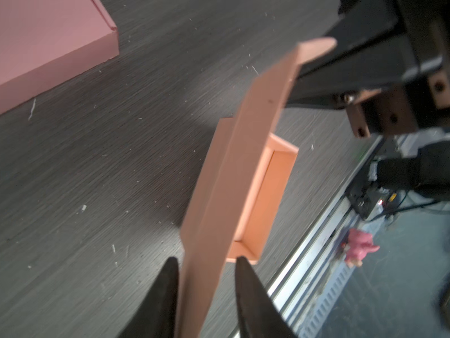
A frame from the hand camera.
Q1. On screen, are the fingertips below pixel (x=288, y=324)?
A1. no

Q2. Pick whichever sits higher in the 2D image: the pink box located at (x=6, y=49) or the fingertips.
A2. the pink box located at (x=6, y=49)

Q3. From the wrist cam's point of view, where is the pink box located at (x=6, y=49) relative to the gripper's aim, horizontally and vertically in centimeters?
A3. left 18.0 / up 9.5

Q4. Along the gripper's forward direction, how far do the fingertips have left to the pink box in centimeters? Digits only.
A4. 13.7

